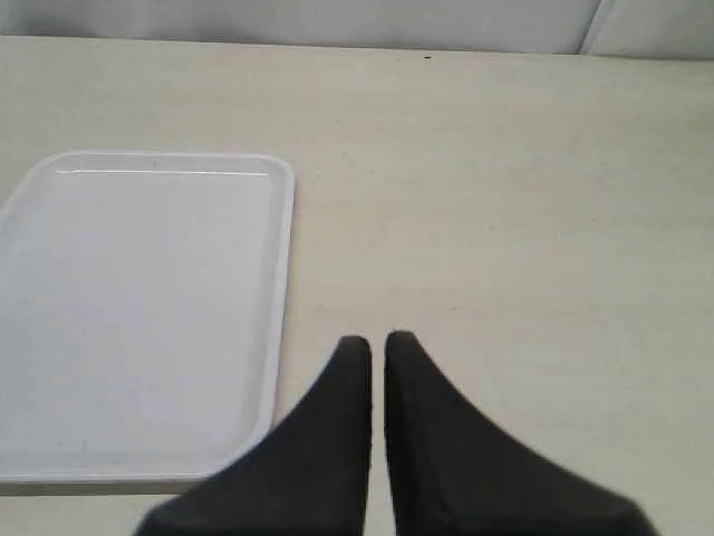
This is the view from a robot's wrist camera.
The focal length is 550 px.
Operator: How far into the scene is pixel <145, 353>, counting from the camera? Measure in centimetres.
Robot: 32.1
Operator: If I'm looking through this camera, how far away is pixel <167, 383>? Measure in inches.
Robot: 12.1
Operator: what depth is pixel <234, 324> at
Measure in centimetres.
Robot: 33.9
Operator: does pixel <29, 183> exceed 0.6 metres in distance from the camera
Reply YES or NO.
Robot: NO
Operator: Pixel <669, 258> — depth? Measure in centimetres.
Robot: 40.0
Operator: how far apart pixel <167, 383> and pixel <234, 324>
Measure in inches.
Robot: 2.0
